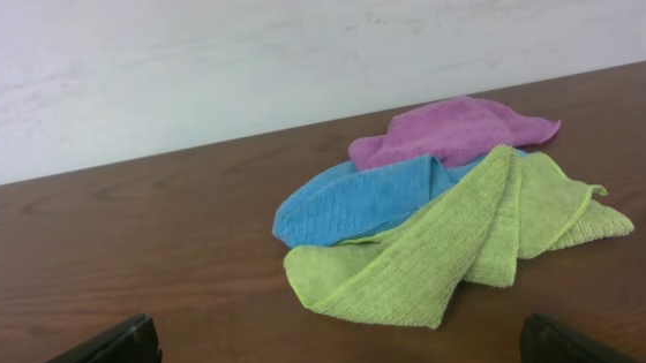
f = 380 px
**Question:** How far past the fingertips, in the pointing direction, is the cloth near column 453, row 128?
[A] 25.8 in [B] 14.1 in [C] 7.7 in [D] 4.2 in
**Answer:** [B] 14.1 in

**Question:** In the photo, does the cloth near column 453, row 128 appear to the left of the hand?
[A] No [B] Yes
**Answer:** [A] No

